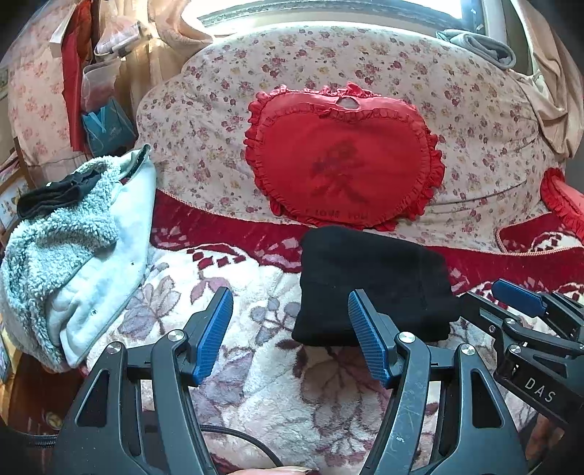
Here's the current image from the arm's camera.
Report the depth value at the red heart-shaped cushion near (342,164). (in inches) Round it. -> 16
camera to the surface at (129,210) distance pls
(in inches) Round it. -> 15
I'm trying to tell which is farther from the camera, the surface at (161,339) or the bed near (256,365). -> bed near (256,365)
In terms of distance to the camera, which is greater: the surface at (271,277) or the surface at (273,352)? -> surface at (271,277)
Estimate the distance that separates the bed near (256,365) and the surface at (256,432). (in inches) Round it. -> 3
